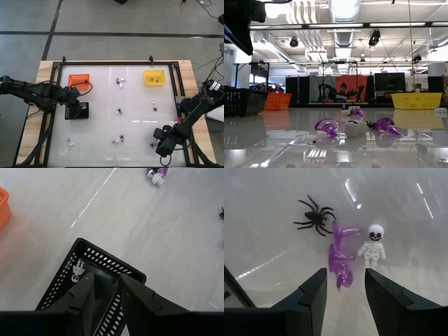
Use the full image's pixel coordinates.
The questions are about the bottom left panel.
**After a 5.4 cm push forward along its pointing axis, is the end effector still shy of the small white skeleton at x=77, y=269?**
Yes

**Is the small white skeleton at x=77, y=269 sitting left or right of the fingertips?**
Left

